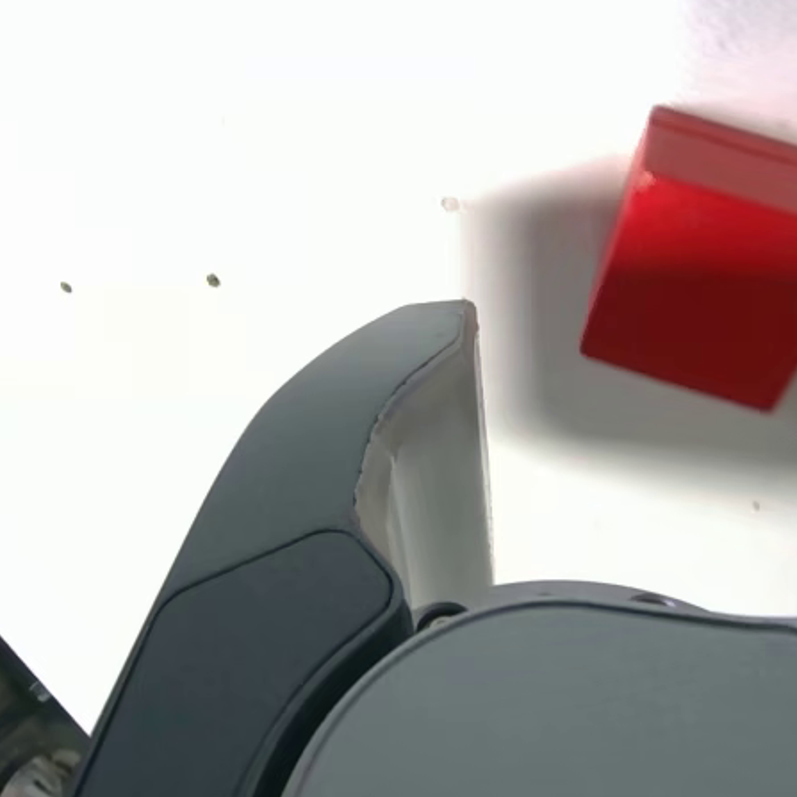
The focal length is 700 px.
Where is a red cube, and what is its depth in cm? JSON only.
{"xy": [742, 241], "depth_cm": 11.7}
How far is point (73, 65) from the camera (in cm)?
17.5
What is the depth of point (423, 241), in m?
0.178
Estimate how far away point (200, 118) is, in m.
0.174
